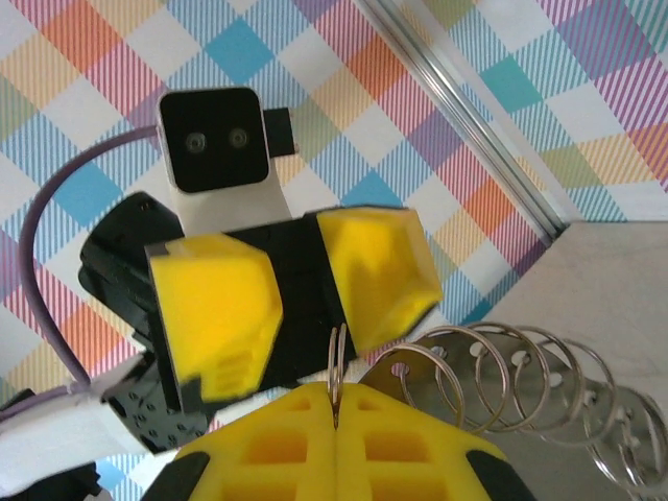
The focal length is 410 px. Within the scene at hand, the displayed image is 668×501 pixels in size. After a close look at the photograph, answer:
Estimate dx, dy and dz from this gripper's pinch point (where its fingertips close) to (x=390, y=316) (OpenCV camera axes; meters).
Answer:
(0.018, -0.015, 0.037)

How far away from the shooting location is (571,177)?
0.706 m

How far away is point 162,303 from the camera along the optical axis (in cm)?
10.2

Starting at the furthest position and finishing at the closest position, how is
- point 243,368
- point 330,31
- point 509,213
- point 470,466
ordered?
1. point 509,213
2. point 330,31
3. point 243,368
4. point 470,466

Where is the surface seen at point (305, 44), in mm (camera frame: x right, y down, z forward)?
(-42, -369, 725)

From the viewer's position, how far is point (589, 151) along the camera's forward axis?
634mm

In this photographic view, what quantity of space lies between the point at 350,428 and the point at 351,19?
80.7cm

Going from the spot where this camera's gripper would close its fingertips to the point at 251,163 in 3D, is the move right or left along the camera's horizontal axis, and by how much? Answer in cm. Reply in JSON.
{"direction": "left", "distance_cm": 3.6}

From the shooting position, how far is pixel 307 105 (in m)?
0.733

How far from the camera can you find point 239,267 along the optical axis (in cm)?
9.7

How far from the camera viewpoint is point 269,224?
0.175 m

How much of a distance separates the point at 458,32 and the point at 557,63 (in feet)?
0.569

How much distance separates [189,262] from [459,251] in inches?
30.40

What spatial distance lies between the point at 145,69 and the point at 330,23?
330 millimetres

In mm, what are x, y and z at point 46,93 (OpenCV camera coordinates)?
(-451, -253, 647)

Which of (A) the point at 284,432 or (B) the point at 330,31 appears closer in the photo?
(A) the point at 284,432

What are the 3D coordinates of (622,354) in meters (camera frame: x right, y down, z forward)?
(0.361, 0.126, 0.500)

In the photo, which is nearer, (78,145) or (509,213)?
(78,145)

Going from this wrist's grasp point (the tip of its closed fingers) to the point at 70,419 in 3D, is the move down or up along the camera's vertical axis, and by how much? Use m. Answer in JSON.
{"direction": "down", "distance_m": 0.084}

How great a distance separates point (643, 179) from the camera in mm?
592

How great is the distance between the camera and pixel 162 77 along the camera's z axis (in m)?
0.680

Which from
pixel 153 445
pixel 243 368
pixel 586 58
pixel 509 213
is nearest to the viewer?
pixel 243 368

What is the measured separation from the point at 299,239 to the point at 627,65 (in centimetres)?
53.6

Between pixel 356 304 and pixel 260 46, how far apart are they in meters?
0.687

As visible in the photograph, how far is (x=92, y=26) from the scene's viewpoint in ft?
2.145

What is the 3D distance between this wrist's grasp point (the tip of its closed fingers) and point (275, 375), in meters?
0.073
